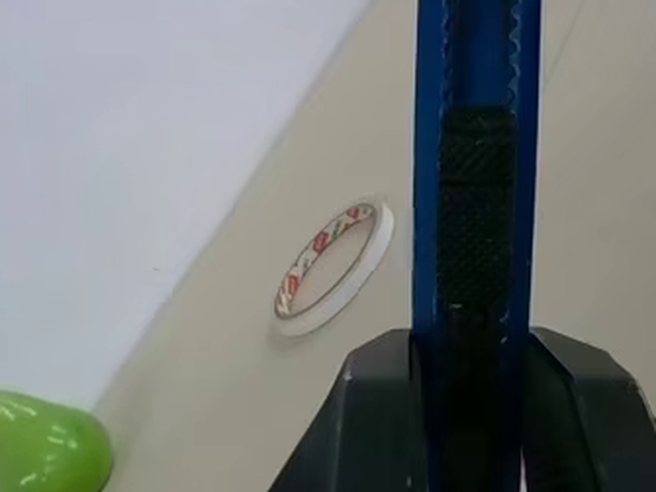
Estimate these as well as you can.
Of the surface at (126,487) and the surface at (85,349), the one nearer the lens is the surface at (126,487).
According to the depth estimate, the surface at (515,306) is 0.09 meters from the camera.
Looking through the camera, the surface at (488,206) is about 0.09 meters away.
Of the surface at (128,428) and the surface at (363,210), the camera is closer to the surface at (363,210).
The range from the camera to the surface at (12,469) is 0.48 meters.
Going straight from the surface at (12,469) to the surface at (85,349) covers 0.17 meters.
